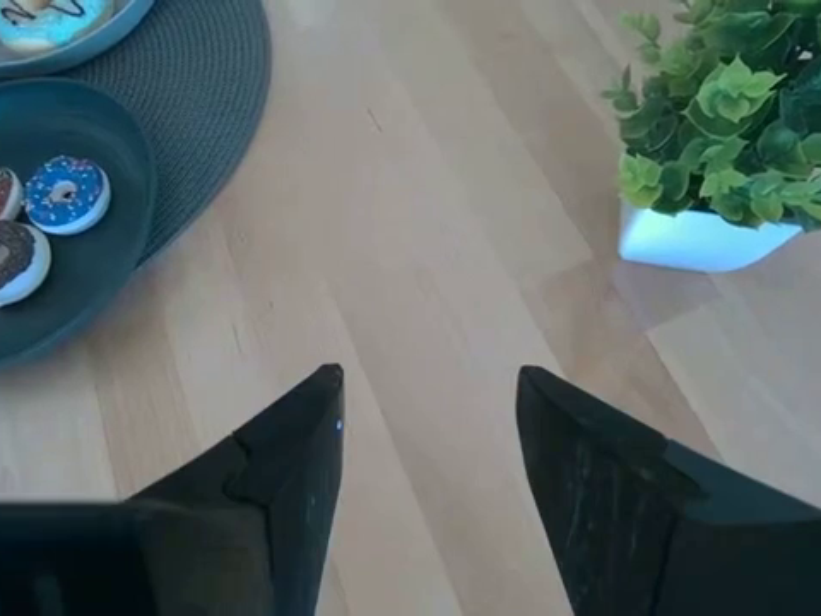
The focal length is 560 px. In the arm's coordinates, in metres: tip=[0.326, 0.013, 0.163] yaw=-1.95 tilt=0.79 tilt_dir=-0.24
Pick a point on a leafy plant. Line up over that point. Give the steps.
Leafy plant: at (779, 103)
Spot straight below the gripper: (455, 493)
Gap right in the picture: about 0.114 m
Gap up in the picture: about 0.109 m
Picture right, in the arm's axes = (cos(yaw), sin(yaw)) = (cos(-1.95), sin(-1.95)) = (-0.370, -0.929)
Picture up, in the arm's axes = (-sin(yaw), cos(yaw)) = (0.929, -0.370)
Move = gap right * picture right + gap up * picture up = 0.114 * (-0.370, -0.929) + 0.109 * (0.929, -0.370) = (0.059, -0.146) m
New position = tip + move = (0.326, 0.013) + (0.059, -0.146) = (0.385, -0.133) m
Distance to move = sqrt(0.059^2 + (-0.146)^2) = 0.157 m
Already lined up (within 0.02 m)? 0.157 >= 0.02, so no
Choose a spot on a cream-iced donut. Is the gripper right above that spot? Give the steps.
Cream-iced donut: at (5, 248)
Spot straight below the gripper: (455, 493)
Gap right in the picture: about -0.241 m
Gap up in the picture: about 0.127 m
Picture right, in the arm's axes = (cos(yaw), sin(yaw)) = (cos(-1.95), sin(-1.95)) = (-0.370, -0.929)
Picture up, in the arm's axes = (-sin(yaw), cos(yaw)) = (0.929, -0.370)
Move = gap right * picture right + gap up * picture up = -0.241 * (-0.370, -0.929) + 0.127 * (0.929, -0.370) = (0.207, 0.177) m
New position = tip + move = (0.326, 0.013) + (0.207, 0.177) = (0.533, 0.190) m
Distance to move = sqrt(0.207^2 + 0.177^2) = 0.272 m
Lined up (within 0.02 m)? 0.272 >= 0.02, so no
